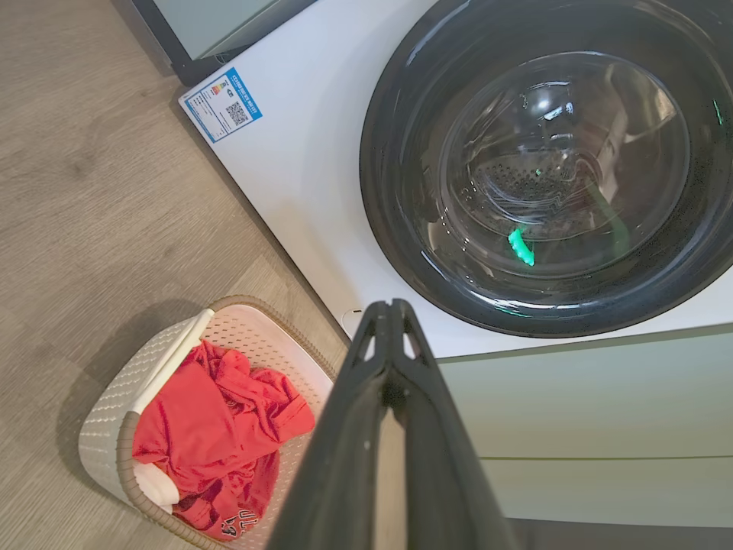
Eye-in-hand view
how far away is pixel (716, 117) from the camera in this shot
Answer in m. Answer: 0.339
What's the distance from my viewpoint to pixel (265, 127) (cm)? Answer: 53.7
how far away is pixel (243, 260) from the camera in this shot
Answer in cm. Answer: 64.0
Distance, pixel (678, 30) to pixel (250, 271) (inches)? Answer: 24.7
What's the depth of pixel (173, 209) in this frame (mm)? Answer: 555
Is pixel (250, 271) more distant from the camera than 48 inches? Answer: No
